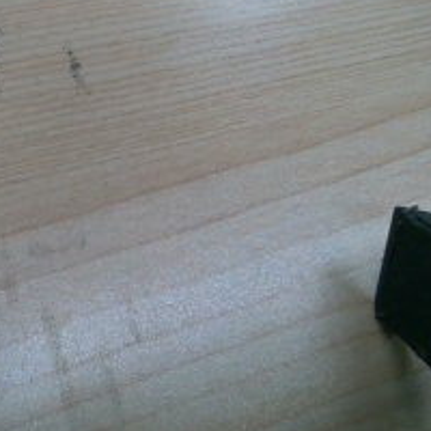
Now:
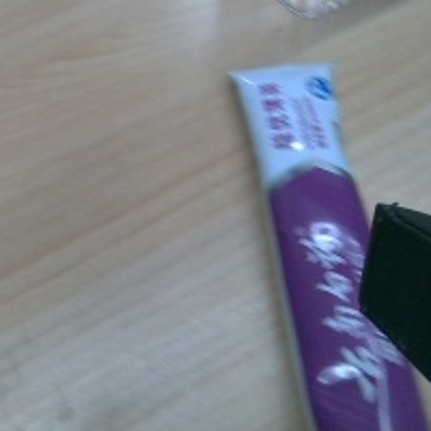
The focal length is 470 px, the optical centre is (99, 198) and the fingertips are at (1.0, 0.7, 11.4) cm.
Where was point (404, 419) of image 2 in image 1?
out of view
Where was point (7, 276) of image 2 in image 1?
[102, 211]
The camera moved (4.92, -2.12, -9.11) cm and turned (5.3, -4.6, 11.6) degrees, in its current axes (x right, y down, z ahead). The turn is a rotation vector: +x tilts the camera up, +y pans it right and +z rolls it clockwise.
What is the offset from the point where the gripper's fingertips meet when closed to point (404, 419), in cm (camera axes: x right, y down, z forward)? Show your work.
Same point in image 1: out of view, so can't triangulate
Depth ~ 12.9 cm
Right of the camera = (x - centre x) * depth / focal length = (404 - 99) * 12.9 / 470 = 8.4 cm
Down from the camera = (y - centre y) * depth / focal length = (419 - 198) * 12.9 / 470 = 6.1 cm
From the fingertips = (right, down, depth) - fingertips = (8.4, 6.1, 12.9) - (1.0, 0.7, 11.4) = (7.4, 5.4, 1.5) cm
Between the fingers? no
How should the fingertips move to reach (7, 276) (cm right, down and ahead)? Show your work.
Same point in image 1: (102, 211)
Lens distortion: small
With the camera's turn undone = (102, 211) rotated by (-5.3, 4.6, -11.6) degrees = (147, 250)
Disparity in x = 147 - 7 = 140 px
Pixels from centre = 147 - 99 = 48 px
Depth = (focal length * move right - pixels from centre * move ahead) / disparity = (470 * 4.92 - 48 * (-9.11)) / 140 = (2312.4 - (-437.28)) / 140 = 2749.68 / 140 = 19.6 cm
Right of the camera = (x - centre x) * depth / focal length = (7 - 99) * 19.6 / 470 = -3.8 cm
Down from the camera = (y - centre y) * depth / focal length = (276 - 198) * 19.6 / 470 = 3.3 cm
From the fingertips = (right, down, depth) - fingertips = (-3.8, 3.3, 19.6) - (1.0, 0.7, 11.4) = (-4.8, 2.6, 8.2) cm
Between the fingers? no
